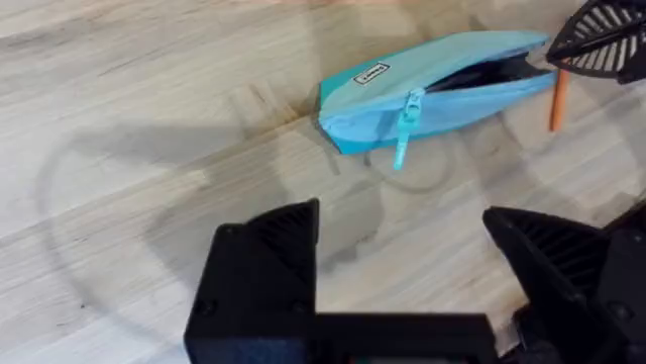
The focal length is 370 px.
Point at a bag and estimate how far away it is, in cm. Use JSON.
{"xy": [425, 90], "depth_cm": 29.7}
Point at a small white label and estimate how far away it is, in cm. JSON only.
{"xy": [366, 76], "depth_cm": 33.0}
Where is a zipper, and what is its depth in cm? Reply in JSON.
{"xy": [409, 117], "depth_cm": 29.9}
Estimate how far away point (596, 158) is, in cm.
50.1
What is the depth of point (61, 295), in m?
0.295
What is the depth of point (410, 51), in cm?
34.4
